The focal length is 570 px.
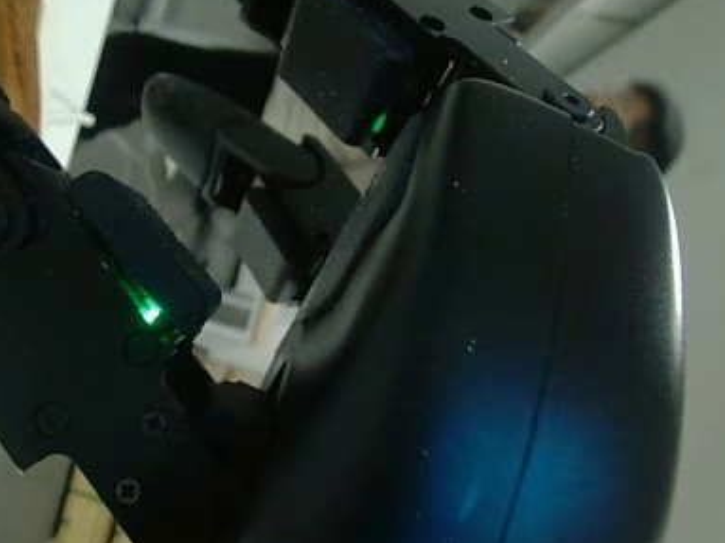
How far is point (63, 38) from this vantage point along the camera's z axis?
42.9 cm

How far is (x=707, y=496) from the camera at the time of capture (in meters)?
2.232

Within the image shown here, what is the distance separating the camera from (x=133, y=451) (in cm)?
6.6

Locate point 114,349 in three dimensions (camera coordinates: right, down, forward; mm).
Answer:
(-30, 10, 67)

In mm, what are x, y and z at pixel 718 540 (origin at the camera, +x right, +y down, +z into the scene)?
(1160, 877, 2159)

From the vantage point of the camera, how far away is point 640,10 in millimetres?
3256

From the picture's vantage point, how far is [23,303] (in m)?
0.064

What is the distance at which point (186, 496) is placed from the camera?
0.220 feet

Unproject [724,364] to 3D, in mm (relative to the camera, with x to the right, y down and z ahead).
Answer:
(1284, 321, 2304)

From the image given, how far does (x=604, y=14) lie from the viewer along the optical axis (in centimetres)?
333.2

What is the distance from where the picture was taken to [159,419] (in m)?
0.067

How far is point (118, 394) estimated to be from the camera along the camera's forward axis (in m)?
0.066
